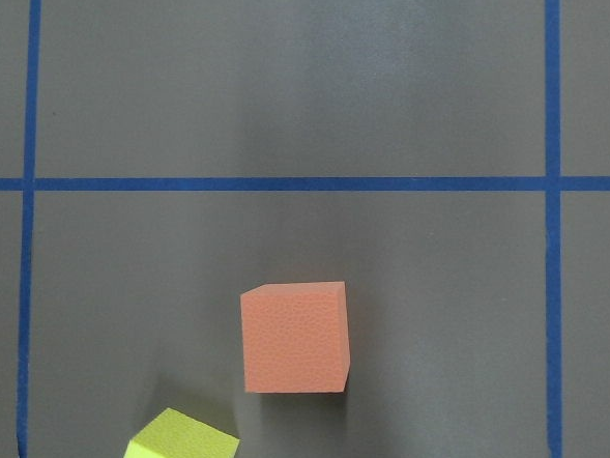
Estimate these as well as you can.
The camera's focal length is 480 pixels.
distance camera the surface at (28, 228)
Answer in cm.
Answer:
The camera is 38.7 cm from the surface at (28, 228).
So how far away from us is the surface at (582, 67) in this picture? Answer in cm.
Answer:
It's roughly 32.8 cm from the lens.
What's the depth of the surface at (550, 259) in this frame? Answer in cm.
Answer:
It's about 33.1 cm away.
